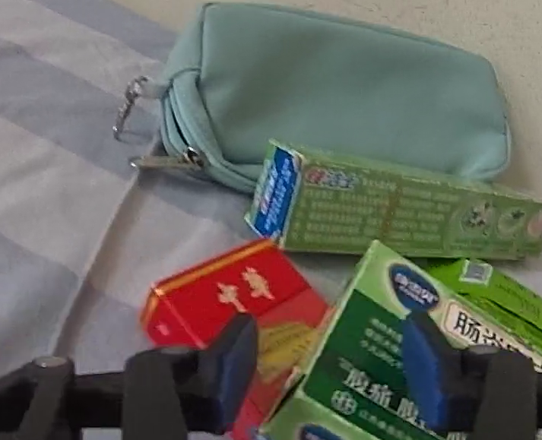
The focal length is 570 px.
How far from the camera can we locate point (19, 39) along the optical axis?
286 mm

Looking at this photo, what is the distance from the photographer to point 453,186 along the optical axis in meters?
0.271

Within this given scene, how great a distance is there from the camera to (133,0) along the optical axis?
376mm

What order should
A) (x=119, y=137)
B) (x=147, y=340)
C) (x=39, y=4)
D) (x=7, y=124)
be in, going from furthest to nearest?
(x=39, y=4) > (x=119, y=137) > (x=7, y=124) > (x=147, y=340)

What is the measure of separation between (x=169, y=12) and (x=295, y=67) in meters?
0.148

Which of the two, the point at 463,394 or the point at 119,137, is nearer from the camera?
the point at 463,394

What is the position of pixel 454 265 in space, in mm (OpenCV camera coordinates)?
(95, 24, 286)

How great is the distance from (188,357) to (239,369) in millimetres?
15

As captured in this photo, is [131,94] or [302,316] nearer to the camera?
[302,316]

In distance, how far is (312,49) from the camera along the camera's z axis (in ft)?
0.928

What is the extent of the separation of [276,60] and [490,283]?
0.503ft

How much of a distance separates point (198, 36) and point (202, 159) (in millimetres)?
58

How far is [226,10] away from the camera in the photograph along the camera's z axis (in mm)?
258

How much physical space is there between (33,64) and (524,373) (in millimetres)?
272

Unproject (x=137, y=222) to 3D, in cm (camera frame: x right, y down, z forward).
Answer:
(-5.4, 0.1, 22.6)

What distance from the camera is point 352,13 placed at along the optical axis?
0.357m

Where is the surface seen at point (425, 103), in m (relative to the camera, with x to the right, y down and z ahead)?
(0.091, -0.069, 0.322)

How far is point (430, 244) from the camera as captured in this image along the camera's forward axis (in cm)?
27.6

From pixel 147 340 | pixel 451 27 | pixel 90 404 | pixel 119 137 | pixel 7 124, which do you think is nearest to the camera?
pixel 90 404

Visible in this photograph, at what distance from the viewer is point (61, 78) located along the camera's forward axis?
275mm

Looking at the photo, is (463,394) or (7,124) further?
(7,124)

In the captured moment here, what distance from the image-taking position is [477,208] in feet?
0.934

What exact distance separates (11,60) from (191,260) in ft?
0.492
